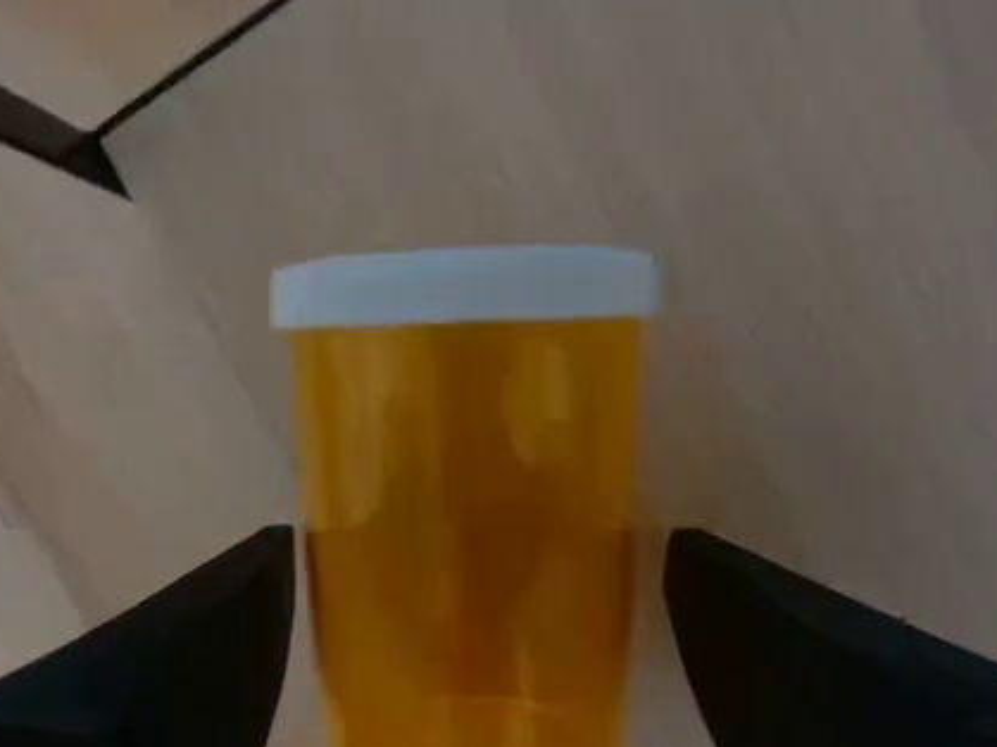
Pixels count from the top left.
Prompt: In the gripper's own frame, where vertically is the white cap near x=472, y=284 compared with the gripper's line of pointing? I need it in cm. Return JSON. Count down as positive.
Response: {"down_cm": -4.2}

Prompt: How much do the fingers need to go left or right to get in line with the white cap near x=472, y=284? I need it in cm. Return JSON. Use signs: + is right.
Response: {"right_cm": -0.5}

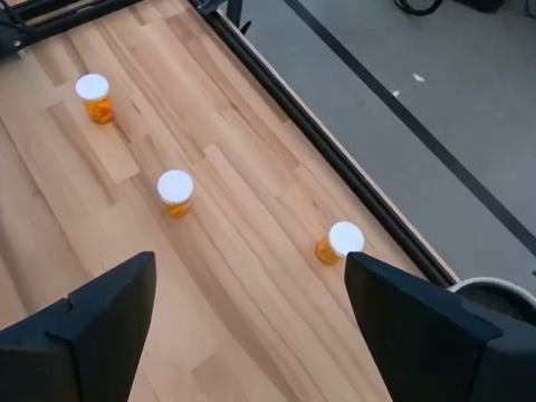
Prompt: In the gripper's own frame, where vertically is the white plant pot near x=482, y=280 compared with the gripper's line of pointing? I need it in cm. Return JSON. Count down as positive.
Response: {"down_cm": 15.1}

Prompt: How much do the fingers need to go left or right to get in line with the white plant pot near x=482, y=280? I need it in cm. Return JSON. Count right as positive.
Response: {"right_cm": 26.2}

